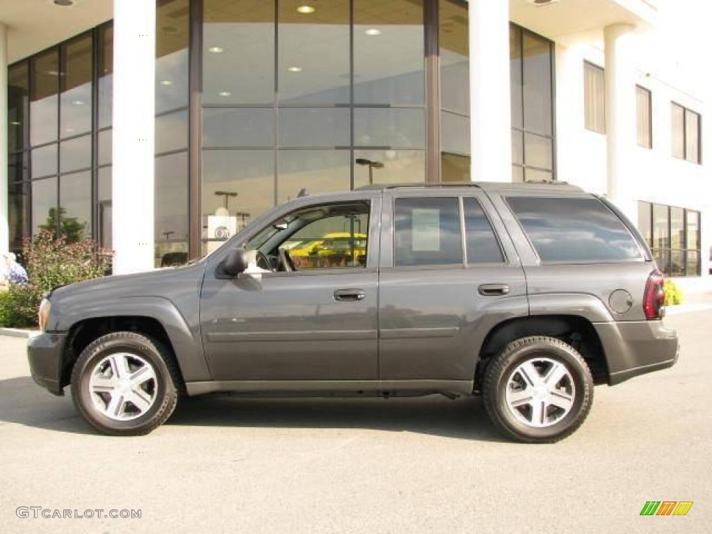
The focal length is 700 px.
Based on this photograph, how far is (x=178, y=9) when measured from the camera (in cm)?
1593

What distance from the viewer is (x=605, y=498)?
3816 mm

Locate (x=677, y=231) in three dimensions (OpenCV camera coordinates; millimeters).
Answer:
(12072, -1344, 26141)

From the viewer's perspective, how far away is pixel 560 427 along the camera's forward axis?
190 inches

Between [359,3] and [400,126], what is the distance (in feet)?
9.81

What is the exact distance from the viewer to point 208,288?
16.5 ft

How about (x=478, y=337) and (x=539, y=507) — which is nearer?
(x=539, y=507)

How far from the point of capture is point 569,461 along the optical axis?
14.7 feet

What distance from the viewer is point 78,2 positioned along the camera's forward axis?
1603 cm

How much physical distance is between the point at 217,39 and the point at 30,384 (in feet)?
34.8

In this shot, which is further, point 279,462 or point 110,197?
point 110,197

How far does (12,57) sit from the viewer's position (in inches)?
789

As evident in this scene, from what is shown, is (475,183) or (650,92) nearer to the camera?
(475,183)

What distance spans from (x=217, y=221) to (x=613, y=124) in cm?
1097

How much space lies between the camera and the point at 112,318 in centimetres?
524

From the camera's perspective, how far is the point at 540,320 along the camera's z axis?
501cm

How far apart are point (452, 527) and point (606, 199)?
9.92 ft

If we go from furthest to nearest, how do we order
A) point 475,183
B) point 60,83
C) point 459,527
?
point 60,83, point 475,183, point 459,527

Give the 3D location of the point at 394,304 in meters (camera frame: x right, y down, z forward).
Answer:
(0.27, 0.27, 4.87)

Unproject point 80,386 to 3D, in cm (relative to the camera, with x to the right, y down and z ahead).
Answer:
(-200, 87, 506)

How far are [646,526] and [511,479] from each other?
854 mm

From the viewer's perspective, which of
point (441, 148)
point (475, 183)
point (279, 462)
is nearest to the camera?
point (279, 462)

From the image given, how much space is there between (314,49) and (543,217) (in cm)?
1200
